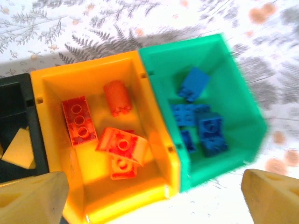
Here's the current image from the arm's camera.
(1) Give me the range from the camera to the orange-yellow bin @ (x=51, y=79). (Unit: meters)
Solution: 0.200 m.
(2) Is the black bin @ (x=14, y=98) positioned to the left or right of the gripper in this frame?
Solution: Left.
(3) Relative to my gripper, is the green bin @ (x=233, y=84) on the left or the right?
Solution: Right.
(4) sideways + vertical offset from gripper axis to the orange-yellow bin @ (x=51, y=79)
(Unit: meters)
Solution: 0.112 m to the left, then 0.017 m up.
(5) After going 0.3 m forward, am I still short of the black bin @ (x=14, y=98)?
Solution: No.
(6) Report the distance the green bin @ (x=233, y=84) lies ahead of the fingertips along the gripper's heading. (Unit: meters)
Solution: 0.162 m.
